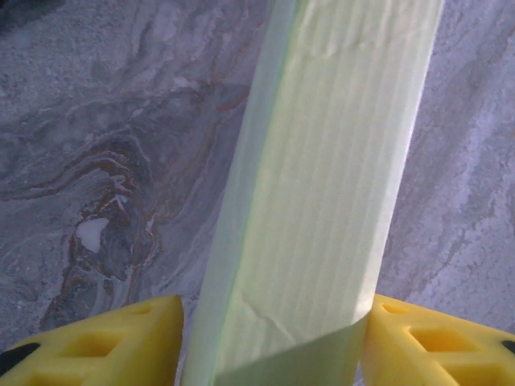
Horizontally, the paper box at (322,201) is offset from the gripper to the right.
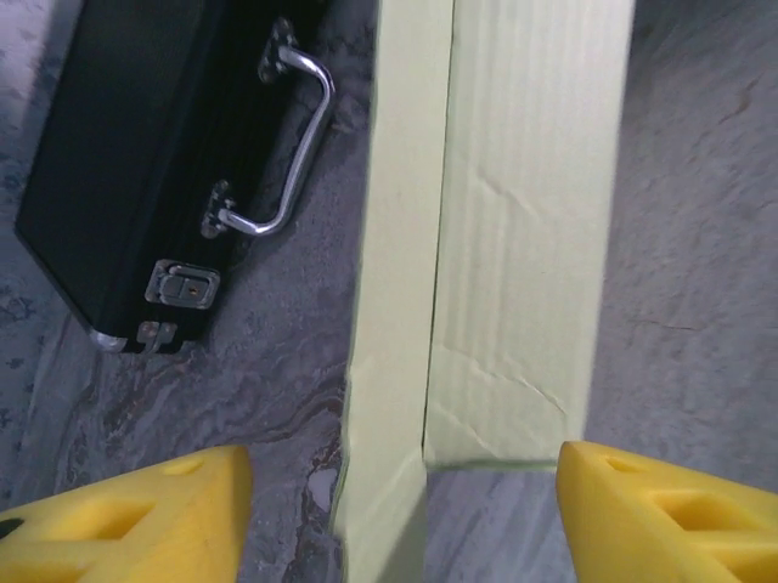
Horizontally, the paper box at (523,232) is offset from the gripper to the right.
